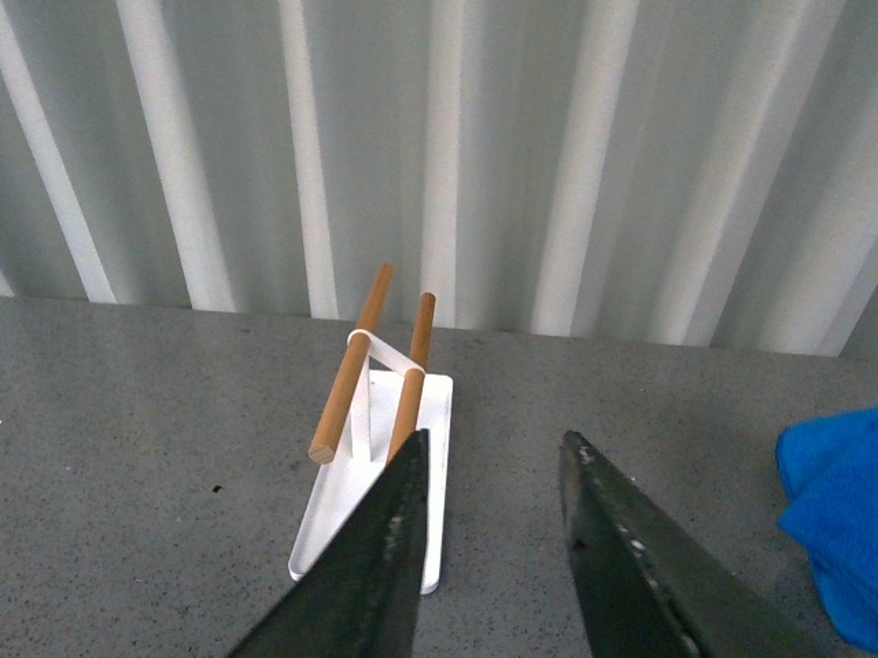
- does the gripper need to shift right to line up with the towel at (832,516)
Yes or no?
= Yes
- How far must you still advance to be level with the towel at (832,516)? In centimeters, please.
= 15.9
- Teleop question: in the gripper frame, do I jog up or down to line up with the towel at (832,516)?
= down
